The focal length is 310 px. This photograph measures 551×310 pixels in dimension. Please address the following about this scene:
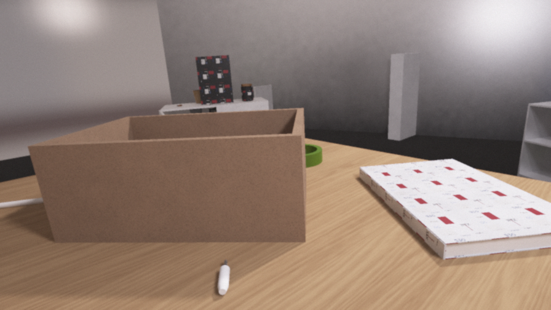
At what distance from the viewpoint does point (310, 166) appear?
59.2cm

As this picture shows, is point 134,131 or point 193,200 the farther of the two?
point 134,131

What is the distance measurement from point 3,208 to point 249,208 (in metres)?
0.42

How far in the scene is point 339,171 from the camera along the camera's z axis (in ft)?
1.83

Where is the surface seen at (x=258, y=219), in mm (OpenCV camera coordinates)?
(-18, 71, 343)

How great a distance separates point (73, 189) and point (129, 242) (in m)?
0.09

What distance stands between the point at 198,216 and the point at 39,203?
32.7 centimetres

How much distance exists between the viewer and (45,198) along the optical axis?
0.36 meters

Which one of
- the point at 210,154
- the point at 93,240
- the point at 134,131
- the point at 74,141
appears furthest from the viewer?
the point at 134,131

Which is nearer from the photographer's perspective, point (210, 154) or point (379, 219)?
point (210, 154)

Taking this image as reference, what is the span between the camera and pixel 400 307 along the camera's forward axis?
24.7cm

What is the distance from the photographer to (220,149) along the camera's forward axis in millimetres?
324

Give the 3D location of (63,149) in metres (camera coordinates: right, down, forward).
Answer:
(-0.231, -0.006, 0.342)

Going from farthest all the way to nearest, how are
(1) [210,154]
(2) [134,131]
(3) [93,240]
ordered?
1. (2) [134,131]
2. (3) [93,240]
3. (1) [210,154]

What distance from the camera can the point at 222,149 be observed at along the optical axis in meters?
0.32

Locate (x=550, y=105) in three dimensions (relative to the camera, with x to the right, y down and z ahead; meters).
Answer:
(0.982, -0.177, 1.124)

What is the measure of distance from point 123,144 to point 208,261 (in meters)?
0.15

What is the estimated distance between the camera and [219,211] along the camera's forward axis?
34.5 centimetres

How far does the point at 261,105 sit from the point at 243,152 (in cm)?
183.5

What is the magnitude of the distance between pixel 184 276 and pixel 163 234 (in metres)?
0.08

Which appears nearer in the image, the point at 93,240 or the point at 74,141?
the point at 93,240

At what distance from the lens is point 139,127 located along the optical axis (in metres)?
0.53

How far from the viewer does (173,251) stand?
1.129ft
